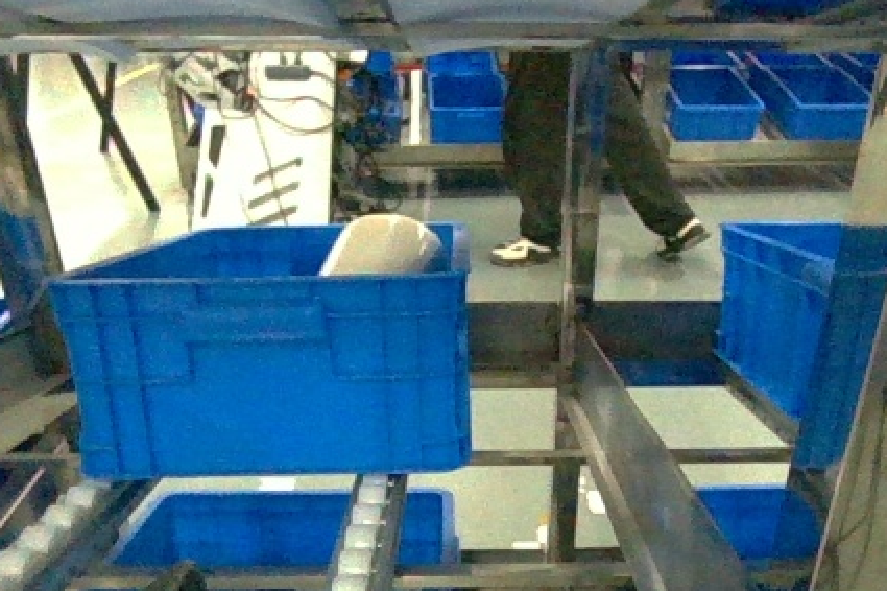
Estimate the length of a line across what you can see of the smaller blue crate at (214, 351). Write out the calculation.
Physical span ≈ 30.8 cm
Endpoints: (70, 354), (469, 347)
Span in pixels = √((469 - 70)² + (354 - 347)²) = 399 px
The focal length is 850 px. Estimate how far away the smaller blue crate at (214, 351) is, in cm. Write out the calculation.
Depth = focal length × physical span / span in pixels = 850 × 30.8 / 399 = 65.6 cm
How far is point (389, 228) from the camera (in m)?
0.937
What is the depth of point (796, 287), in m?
0.808
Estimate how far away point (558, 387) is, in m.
1.049
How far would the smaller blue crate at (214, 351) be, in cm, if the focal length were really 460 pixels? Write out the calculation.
Depth = focal length × physical span / span in pixels = 460 × 30.8 / 399 = 35.5 cm
